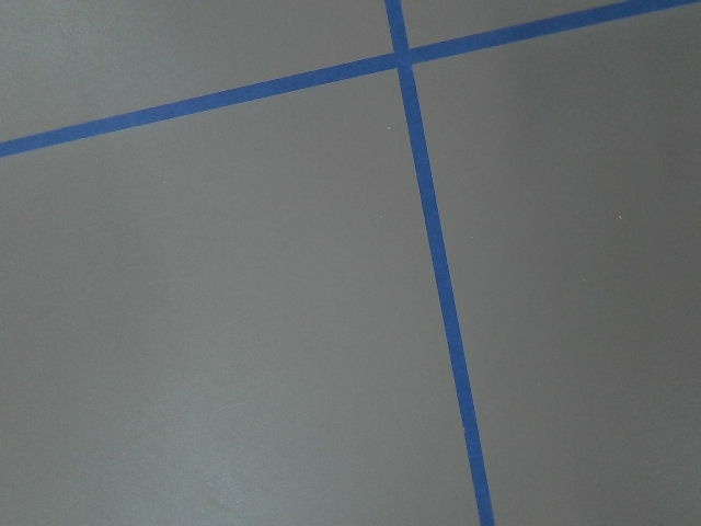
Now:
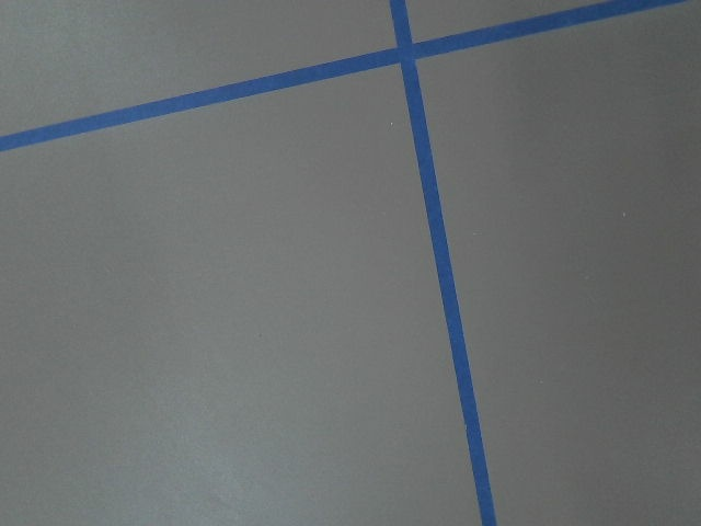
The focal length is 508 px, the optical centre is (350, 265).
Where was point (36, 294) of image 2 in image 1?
[36, 299]
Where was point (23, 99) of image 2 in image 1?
[22, 105]
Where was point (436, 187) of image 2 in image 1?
[433, 191]
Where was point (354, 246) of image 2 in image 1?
[352, 249]
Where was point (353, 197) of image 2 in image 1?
[350, 202]
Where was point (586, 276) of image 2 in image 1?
[583, 279]
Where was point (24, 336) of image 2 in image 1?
[24, 341]
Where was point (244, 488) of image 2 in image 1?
[244, 491]
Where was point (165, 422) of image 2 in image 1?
[165, 426]
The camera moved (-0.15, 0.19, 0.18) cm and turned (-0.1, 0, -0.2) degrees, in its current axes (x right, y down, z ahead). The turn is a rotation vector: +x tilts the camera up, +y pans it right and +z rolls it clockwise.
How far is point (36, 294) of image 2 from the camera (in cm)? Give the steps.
Same point in image 1: (36, 299)
Lens distortion: small
With the camera's turn undone = (36, 299) rotated by (0.1, 0, 0.2) degrees = (36, 297)
Parallax in y = 297 - 294 = 3 px, too small to triangulate
Depth by eye ≈ 37.5 cm
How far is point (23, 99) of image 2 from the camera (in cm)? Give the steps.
Same point in image 1: (22, 105)
Lens distortion: small
With the camera's turn undone = (22, 105) rotated by (0.1, 0, 0.2) degrees = (22, 103)
Parallax in y = 103 - 99 = 4 px, too small to triangulate
Depth by eye ≈ 35.9 cm
